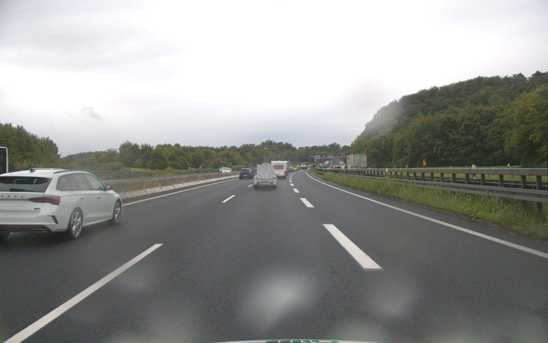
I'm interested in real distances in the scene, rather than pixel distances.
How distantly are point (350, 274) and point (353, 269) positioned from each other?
41 cm

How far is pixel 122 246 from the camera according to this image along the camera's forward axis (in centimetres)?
924

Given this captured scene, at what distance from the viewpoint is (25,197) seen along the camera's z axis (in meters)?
8.07

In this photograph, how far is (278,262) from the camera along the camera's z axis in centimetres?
765

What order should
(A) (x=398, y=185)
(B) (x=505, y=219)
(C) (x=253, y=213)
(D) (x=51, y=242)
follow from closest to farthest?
1. (D) (x=51, y=242)
2. (B) (x=505, y=219)
3. (C) (x=253, y=213)
4. (A) (x=398, y=185)

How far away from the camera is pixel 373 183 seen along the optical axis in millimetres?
30511

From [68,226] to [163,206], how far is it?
9.26 meters

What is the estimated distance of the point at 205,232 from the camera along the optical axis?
11236mm

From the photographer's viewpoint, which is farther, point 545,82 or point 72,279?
point 545,82

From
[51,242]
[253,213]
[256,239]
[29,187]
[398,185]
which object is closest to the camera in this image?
[29,187]

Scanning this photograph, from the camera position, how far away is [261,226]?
488 inches

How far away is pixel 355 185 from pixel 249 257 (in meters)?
30.3

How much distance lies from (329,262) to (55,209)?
210 inches

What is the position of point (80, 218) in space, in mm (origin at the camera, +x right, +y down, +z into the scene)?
(-4335, 1037, 10078)

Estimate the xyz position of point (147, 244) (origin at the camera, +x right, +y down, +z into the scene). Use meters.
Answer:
(-2.68, 1.48, 9.46)

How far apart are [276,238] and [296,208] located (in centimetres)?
765

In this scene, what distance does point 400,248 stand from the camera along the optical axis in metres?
8.94

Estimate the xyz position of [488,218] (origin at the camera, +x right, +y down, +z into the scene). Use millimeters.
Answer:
(6375, 1445, 14009)

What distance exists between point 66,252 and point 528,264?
8.11 meters

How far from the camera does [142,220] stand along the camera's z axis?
556 inches

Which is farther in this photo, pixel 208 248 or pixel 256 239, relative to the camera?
pixel 256 239

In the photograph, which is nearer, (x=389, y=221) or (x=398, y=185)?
(x=389, y=221)

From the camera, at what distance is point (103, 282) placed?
20.7 ft
